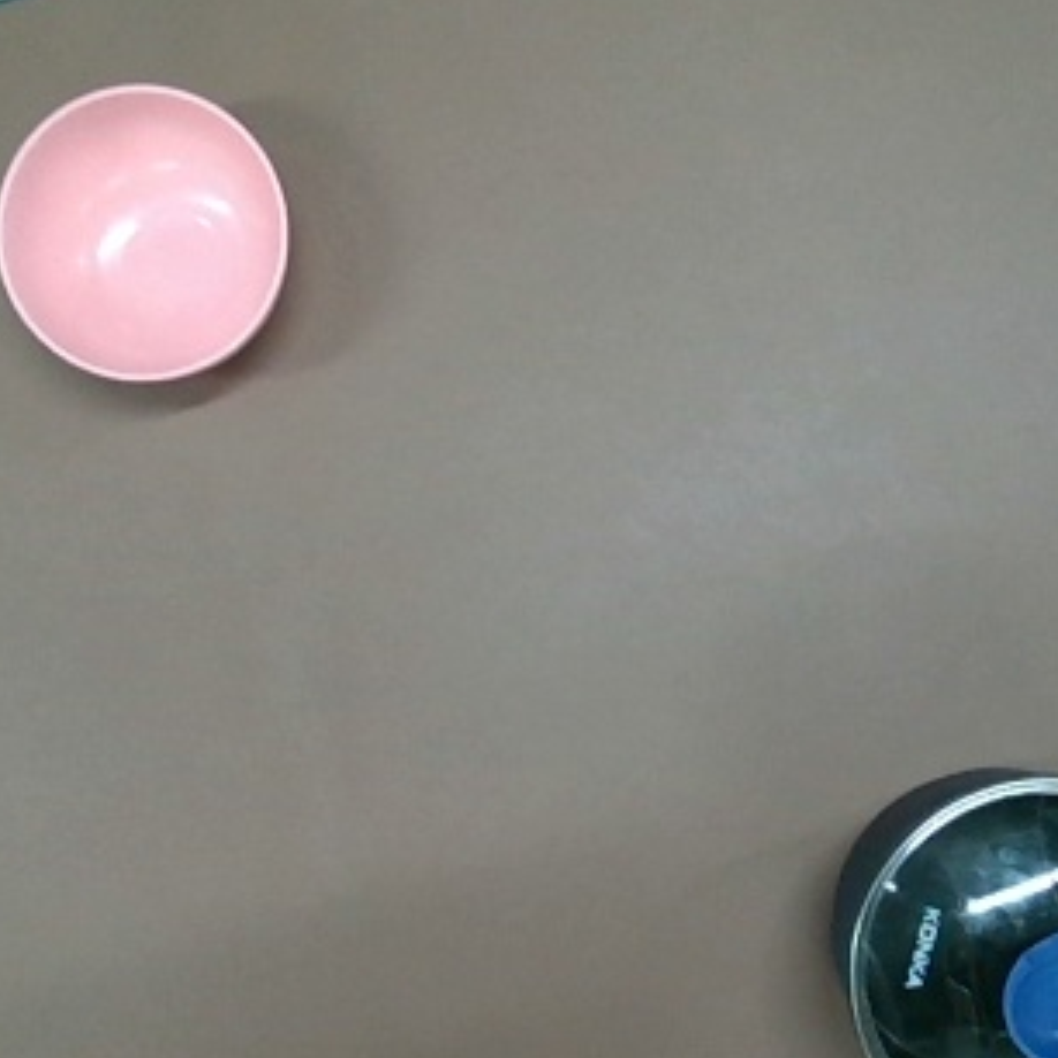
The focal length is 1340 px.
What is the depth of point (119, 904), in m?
0.689
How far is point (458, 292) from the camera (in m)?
0.666
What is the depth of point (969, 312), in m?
0.657
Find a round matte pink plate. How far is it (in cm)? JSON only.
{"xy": [143, 205], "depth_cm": 66.1}
